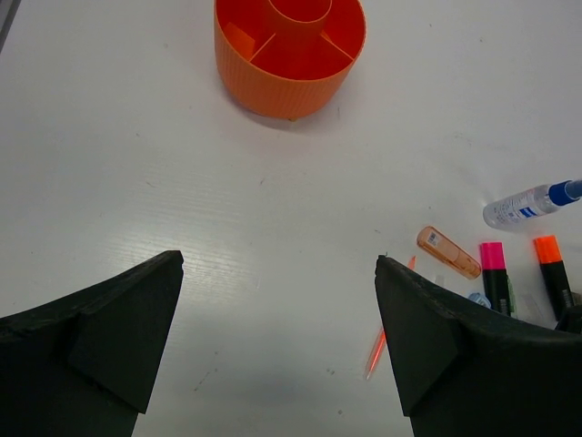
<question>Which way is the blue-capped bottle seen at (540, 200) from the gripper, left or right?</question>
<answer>Right</answer>
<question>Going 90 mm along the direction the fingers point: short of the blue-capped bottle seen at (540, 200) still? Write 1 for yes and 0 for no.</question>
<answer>1</answer>
